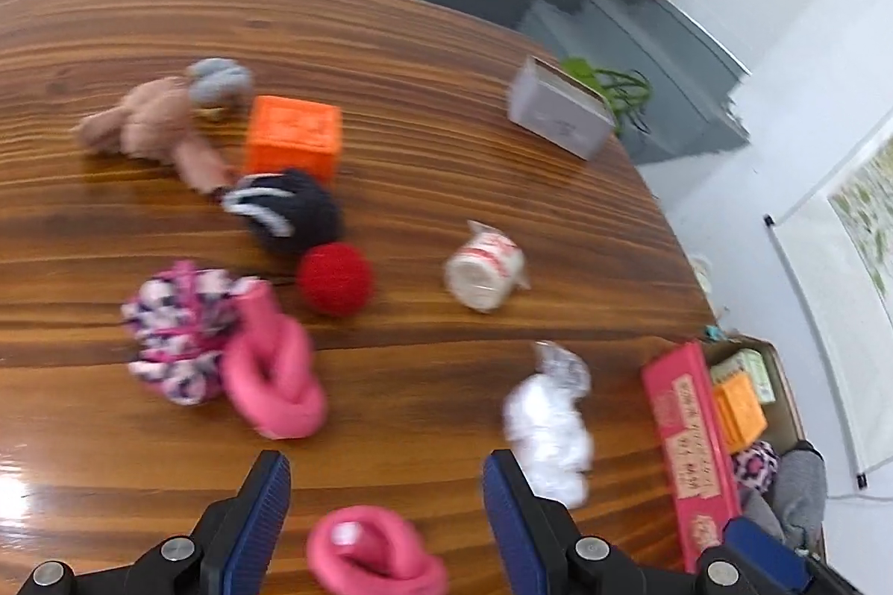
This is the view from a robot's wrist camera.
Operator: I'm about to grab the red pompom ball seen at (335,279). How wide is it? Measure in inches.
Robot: 1.5
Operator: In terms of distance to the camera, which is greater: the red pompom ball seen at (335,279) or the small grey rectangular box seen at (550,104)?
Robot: small grey rectangular box
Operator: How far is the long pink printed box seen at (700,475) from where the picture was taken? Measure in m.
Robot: 0.263
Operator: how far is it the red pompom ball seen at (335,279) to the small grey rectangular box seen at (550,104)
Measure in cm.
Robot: 34.6
